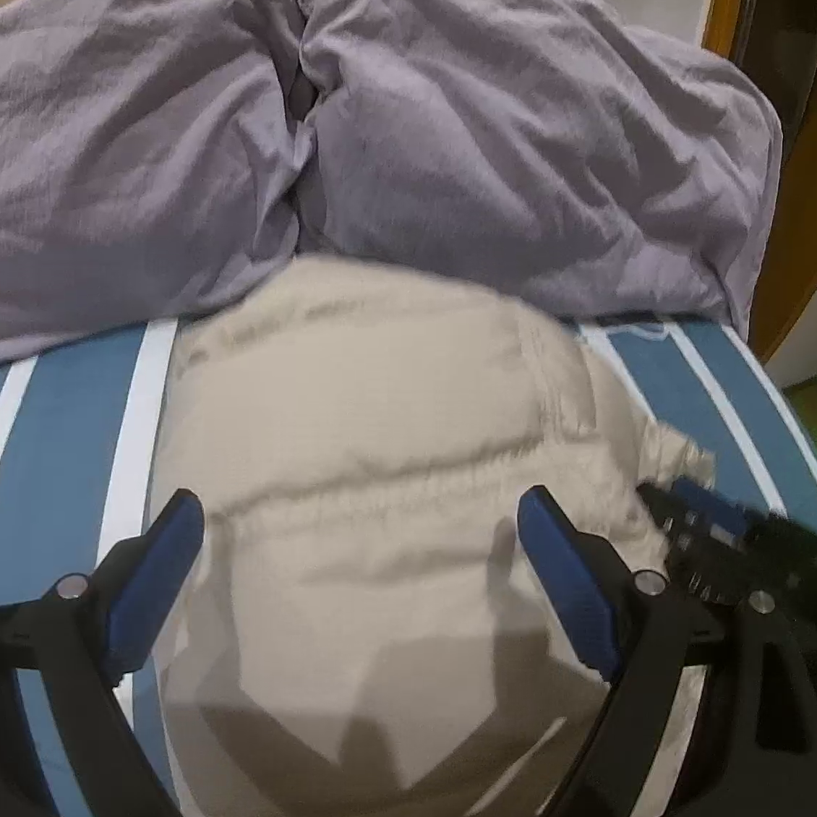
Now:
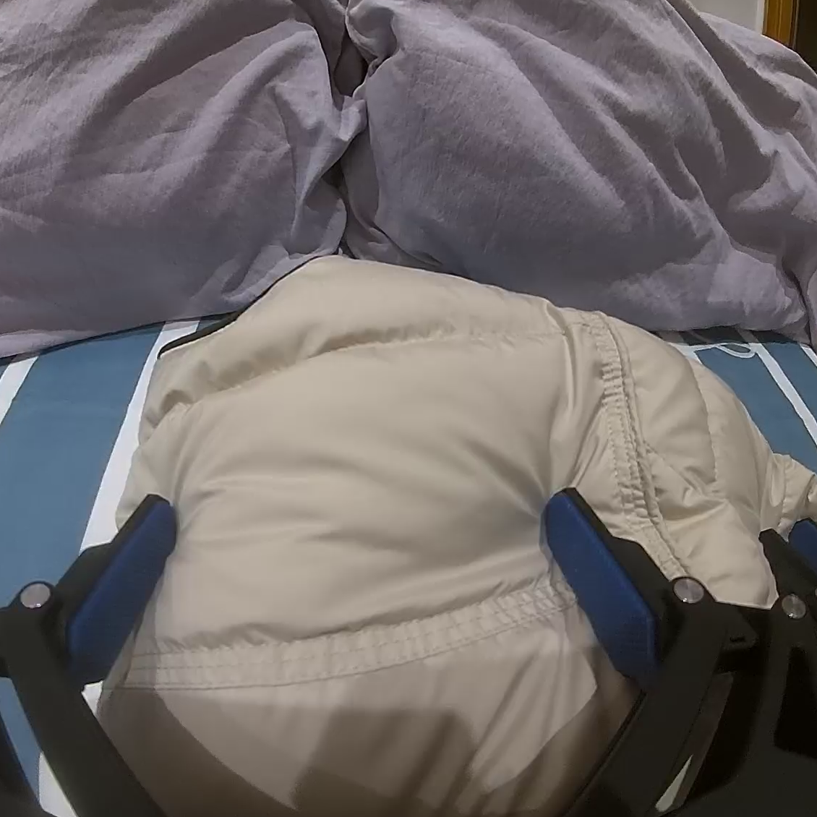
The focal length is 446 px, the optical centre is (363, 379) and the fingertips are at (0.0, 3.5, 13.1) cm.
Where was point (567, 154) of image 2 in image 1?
[485, 177]
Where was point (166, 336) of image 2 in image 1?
[154, 334]
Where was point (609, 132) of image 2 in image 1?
[523, 157]
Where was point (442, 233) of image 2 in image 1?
[379, 243]
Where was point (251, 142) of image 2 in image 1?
[219, 170]
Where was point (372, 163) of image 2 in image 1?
[321, 184]
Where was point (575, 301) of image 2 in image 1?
[496, 293]
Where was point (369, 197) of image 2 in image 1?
[318, 212]
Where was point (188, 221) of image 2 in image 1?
[168, 239]
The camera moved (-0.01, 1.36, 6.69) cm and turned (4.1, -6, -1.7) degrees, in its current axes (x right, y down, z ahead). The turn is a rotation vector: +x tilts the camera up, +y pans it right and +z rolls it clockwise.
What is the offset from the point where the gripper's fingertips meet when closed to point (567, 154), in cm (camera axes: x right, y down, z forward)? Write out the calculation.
Match in image 1: (485, 177)
Lens distortion: too large to triangulate
Depth ≈ 22.8 cm
Right of the camera ≈ 12.6 cm
Down from the camera ≈ -13.8 cm
Offset = (right, down, depth) - fingertips = (12.6, -13.8, 22.8) - (0.0, 3.5, 13.1) = (12.6, -17.3, 9.7) cm
If I closed now, would that point be between the fingertips? no
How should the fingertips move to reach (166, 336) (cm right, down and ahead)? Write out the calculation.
Match in image 1: (154, 334)
Lens distortion: too large to triangulate
Depth ≈ 29.4 cm
Right of the camera ≈ -14.0 cm
Down from the camera ≈ -3.0 cm
Offset = (right, down, depth) - fingertips = (-14.0, -3.0, 29.4) - (0.0, 3.5, 13.1) = (-14.0, -6.5, 16.3) cm
If I closed now, would that point be between the fingertips? no
